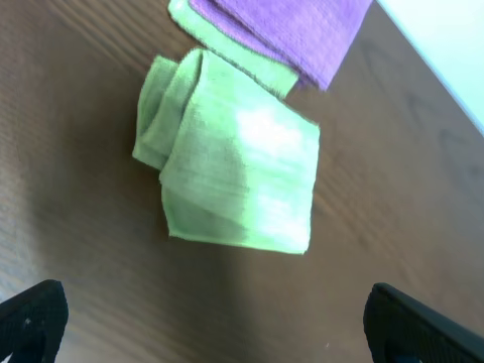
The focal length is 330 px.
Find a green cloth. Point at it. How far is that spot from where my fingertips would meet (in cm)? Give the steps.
Where the fingertips would meet: pixel (209, 297), depth ≈ 9.5 cm
Green cloth: pixel (231, 146), depth ≈ 23.5 cm
Ahead = object depth - fingertip depth = 23.5 - 9.5 = 14.0 cm
Right of the fingertips ≈ 1.5 cm
Down from the fingertips ≈ -5.9 cm
Distance = √(ahead² + right² + down²) = √(14.0² + 1.5² + (-5.9)²) = 15.3 cm
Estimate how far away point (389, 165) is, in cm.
42.2
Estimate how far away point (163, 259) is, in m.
0.25
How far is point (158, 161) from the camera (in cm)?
23.4
